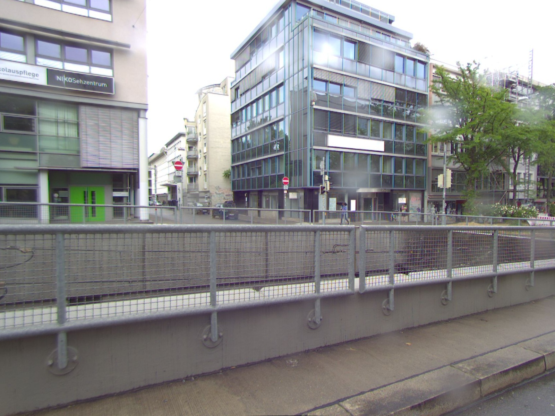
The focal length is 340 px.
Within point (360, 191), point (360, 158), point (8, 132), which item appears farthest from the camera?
point (360, 158)

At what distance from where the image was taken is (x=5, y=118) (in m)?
18.3

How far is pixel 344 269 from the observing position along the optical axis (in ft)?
44.6

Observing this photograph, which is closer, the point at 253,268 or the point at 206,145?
the point at 253,268

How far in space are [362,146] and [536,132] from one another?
693 inches

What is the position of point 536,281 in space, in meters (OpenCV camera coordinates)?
(4.12, 1.12, 5.27)

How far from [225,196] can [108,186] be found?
32970 millimetres

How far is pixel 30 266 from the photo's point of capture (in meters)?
8.79

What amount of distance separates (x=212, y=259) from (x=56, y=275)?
4.14 metres

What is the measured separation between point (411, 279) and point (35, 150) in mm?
20501

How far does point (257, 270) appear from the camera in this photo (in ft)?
38.5

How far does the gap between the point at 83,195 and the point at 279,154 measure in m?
16.8

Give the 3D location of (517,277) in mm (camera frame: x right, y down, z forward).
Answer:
(3604, 1006, 4986)

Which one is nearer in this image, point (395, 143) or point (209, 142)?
point (395, 143)

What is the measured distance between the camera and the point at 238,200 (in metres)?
43.4

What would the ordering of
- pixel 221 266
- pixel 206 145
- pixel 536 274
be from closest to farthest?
pixel 536 274 → pixel 221 266 → pixel 206 145

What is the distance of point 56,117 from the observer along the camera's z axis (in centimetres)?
1937

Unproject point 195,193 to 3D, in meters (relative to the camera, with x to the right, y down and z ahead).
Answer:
(-14.82, -2.50, 62.92)

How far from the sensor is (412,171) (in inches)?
1315

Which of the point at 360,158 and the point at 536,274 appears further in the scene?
the point at 360,158

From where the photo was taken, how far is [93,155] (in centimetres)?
2016

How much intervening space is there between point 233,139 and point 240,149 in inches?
84.3

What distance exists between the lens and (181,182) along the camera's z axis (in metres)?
72.3
